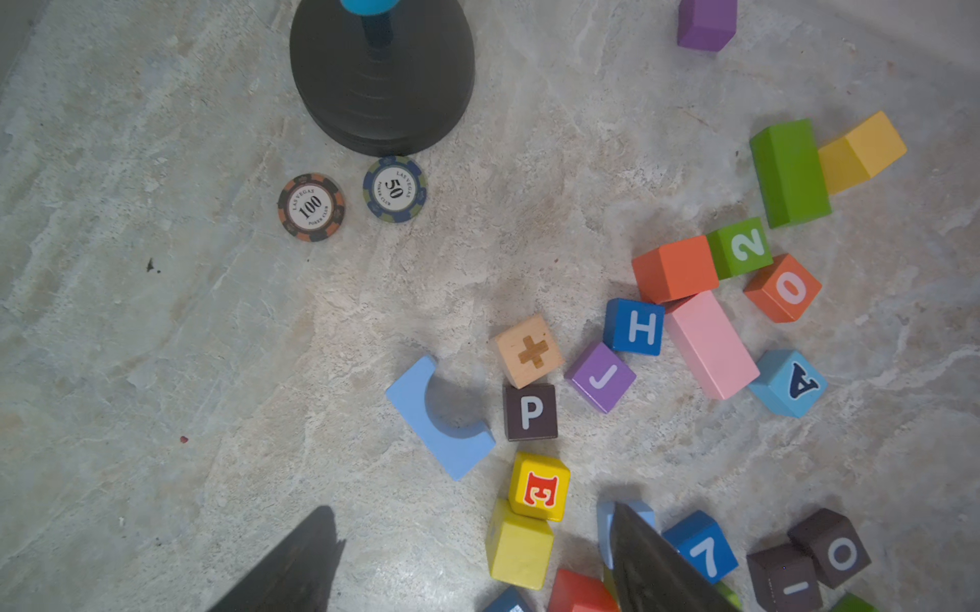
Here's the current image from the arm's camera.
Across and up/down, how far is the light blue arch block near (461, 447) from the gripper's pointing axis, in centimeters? left: 0.8; down: 4.9
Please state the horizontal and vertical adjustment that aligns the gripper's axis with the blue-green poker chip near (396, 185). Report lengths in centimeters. left: 4.9; up: 6.2
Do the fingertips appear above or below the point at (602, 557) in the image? above
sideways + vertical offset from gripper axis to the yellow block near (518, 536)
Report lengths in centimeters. right: 2.3; down: 8.8
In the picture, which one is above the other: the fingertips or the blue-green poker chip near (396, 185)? the blue-green poker chip near (396, 185)
